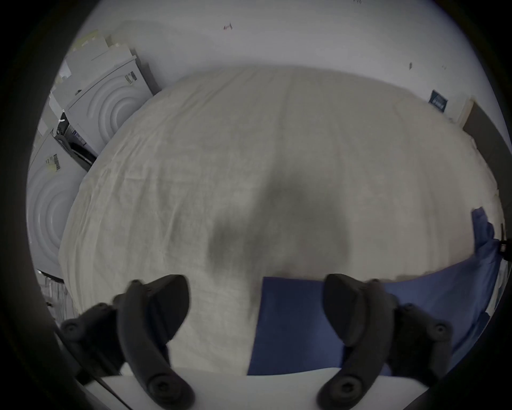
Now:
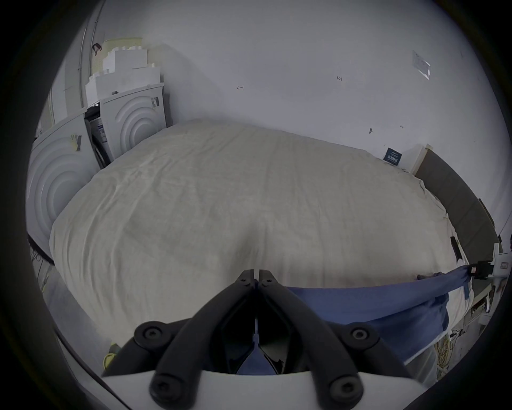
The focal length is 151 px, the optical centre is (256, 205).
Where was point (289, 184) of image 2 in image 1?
[326, 141]
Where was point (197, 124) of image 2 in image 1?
[184, 82]
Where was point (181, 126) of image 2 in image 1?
[166, 90]
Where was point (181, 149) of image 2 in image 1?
[156, 119]
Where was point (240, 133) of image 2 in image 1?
[237, 76]
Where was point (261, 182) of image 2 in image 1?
[269, 142]
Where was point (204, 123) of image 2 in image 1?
[193, 78]
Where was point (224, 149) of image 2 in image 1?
[210, 100]
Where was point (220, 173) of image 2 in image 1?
[198, 140]
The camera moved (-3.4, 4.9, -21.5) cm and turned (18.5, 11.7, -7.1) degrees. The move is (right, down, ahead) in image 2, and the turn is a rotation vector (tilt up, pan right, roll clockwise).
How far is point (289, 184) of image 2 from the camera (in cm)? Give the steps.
Same point in image 1: (326, 141)
Lens distortion: too large to triangulate
Depth by eye ≈ 45.6 cm
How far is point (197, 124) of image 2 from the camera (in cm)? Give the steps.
Same point in image 1: (184, 82)
Lens distortion: too large to triangulate
Depth by eye ≈ 88.0 cm
